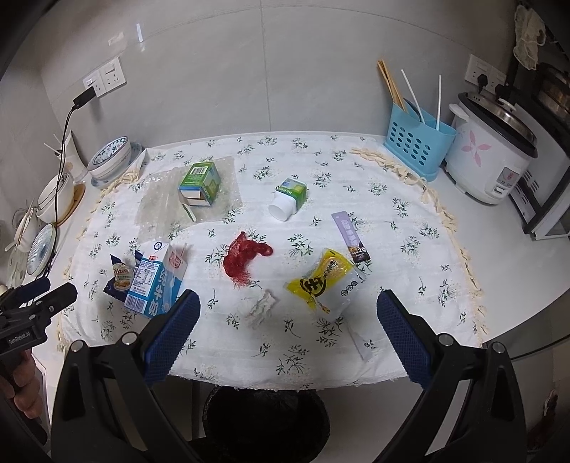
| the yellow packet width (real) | 7.2 cm. |
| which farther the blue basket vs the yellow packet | The blue basket. |
